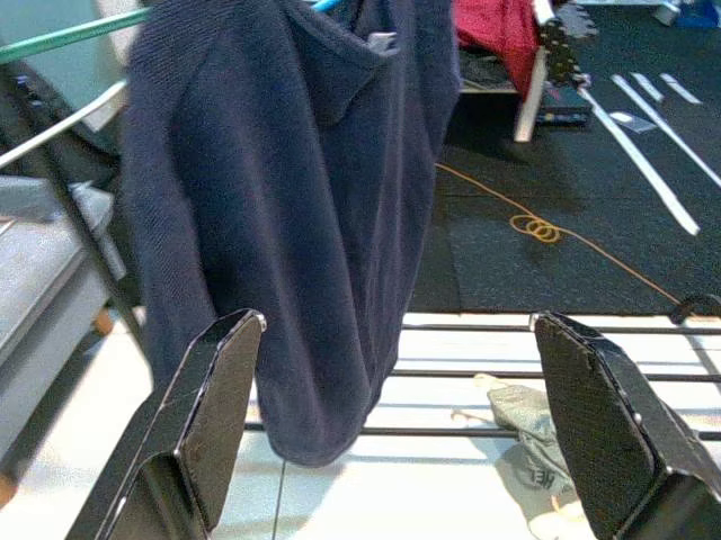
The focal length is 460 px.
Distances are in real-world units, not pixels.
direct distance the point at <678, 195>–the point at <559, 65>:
551 mm
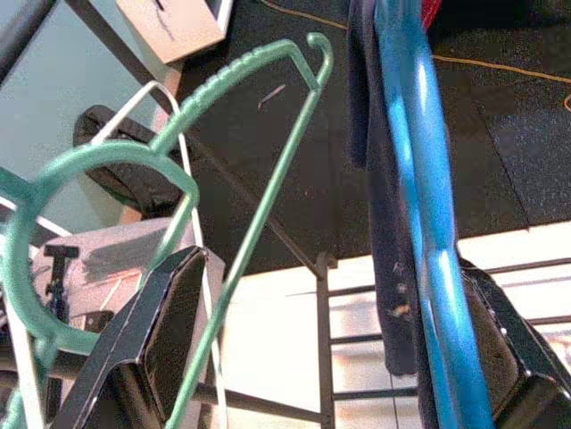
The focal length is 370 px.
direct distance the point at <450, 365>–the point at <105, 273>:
880 mm
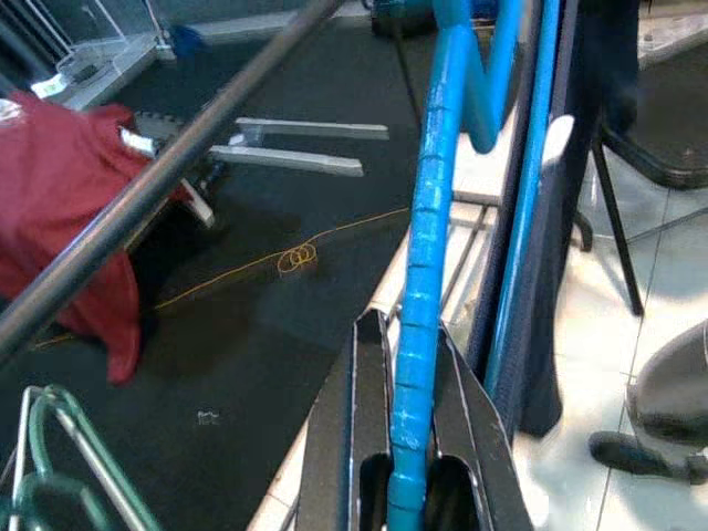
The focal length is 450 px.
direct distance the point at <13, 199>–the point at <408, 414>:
1373 mm
